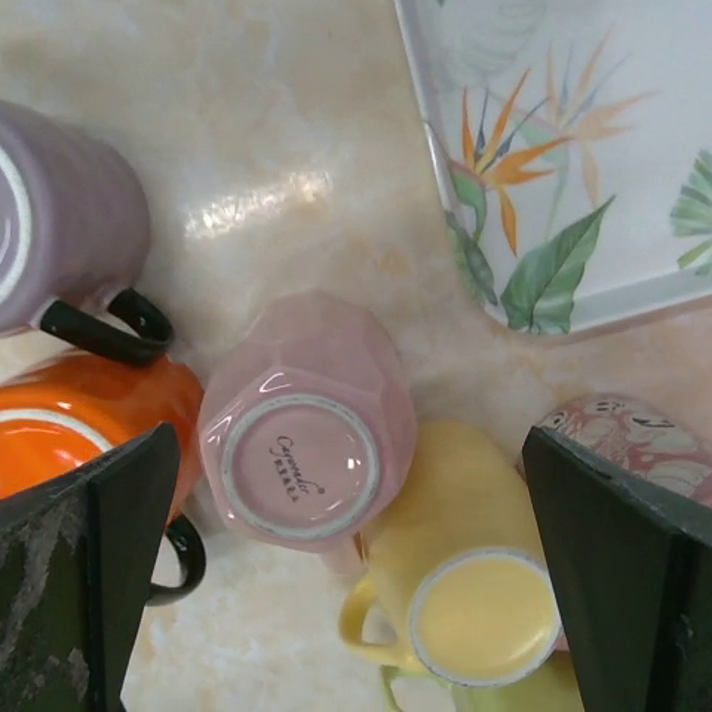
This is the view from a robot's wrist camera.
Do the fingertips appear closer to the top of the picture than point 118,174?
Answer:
No.
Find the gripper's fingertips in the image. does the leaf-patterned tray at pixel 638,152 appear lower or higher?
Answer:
In the image, the leaf-patterned tray at pixel 638,152 appears higher than the gripper's fingertips.
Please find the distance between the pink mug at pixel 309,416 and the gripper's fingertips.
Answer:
The straight-line distance between the gripper tips and the pink mug at pixel 309,416 is 2.7cm.
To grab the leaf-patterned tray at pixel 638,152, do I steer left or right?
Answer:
Relative to the gripper, the leaf-patterned tray at pixel 638,152 is on the right.
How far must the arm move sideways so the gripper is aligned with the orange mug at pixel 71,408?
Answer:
To line the gripper up with the orange mug at pixel 71,408, it needs to move 9.6cm left.
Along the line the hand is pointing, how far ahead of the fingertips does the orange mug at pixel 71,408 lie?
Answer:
The along-axis distance from the fingertips to the orange mug at pixel 71,408 works out to 3.3cm.
